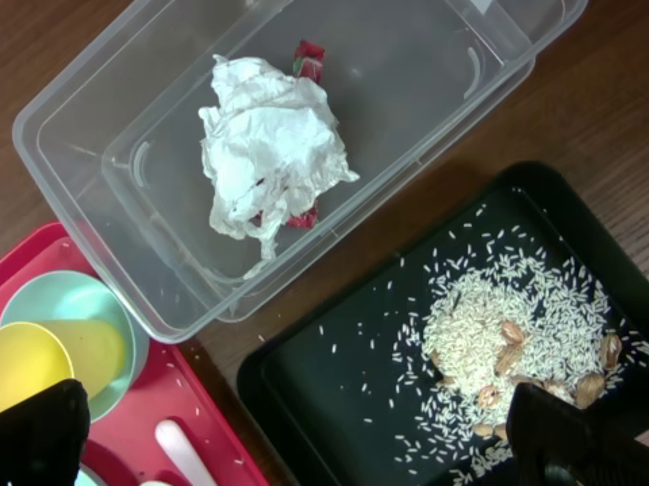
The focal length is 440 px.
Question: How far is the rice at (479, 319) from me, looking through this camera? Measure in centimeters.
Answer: Roughly 33.8 centimeters

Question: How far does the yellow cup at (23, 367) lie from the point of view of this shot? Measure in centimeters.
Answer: Roughly 30.4 centimeters

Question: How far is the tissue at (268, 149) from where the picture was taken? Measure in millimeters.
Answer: Roughly 311 millimeters

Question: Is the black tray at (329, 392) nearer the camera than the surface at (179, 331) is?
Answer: No

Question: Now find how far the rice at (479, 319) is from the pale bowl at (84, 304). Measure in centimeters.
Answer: Roughly 32.1 centimeters

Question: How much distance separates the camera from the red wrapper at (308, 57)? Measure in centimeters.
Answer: Roughly 32.1 centimeters

